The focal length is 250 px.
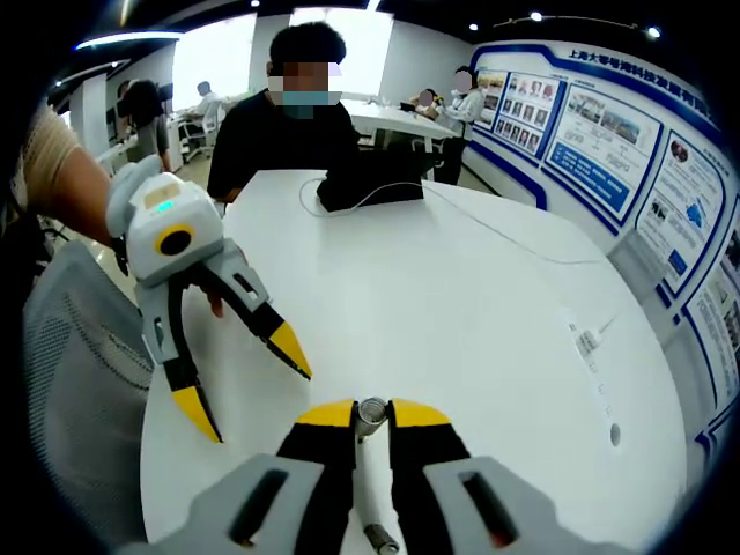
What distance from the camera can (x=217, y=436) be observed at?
4.75 inches

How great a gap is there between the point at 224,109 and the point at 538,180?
461.0 centimetres

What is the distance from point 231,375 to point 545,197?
2879 millimetres

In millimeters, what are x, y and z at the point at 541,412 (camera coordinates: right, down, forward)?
(197, 149, 208)

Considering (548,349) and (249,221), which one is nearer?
(548,349)

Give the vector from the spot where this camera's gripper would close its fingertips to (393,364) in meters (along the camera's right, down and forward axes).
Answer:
(0.015, 0.018, 0.110)

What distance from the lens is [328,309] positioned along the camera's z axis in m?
0.27

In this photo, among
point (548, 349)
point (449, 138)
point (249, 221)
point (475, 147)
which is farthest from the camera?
point (475, 147)

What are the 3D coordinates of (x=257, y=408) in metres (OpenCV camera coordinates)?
(-0.104, 0.110, 0.179)

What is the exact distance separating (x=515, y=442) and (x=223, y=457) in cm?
27.9

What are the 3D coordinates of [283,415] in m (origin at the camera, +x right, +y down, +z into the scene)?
(-0.079, 0.114, 0.181)

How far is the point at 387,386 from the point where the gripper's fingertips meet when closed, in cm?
9.9

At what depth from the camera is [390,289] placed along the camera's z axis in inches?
12.08

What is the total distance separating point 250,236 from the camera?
1.110ft

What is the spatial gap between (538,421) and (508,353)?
0.320 feet

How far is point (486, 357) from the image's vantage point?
10.07 inches

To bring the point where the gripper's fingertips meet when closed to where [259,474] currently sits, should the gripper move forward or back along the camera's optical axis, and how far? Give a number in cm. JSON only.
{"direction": "back", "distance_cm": 8.2}

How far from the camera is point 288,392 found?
0.20m

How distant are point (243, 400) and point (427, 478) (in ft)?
0.64

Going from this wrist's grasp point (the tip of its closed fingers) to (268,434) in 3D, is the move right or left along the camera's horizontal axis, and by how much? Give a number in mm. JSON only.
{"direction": "left", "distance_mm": 94}

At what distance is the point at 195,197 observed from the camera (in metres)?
0.12

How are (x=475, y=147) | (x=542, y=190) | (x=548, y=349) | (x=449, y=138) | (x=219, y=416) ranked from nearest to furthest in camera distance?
1. (x=219, y=416)
2. (x=548, y=349)
3. (x=449, y=138)
4. (x=542, y=190)
5. (x=475, y=147)

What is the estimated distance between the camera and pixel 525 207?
2.183 feet

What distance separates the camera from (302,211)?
0.41m

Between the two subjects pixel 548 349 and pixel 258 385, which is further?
pixel 548 349

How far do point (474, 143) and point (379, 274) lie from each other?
400.5 cm

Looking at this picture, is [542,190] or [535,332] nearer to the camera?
[535,332]
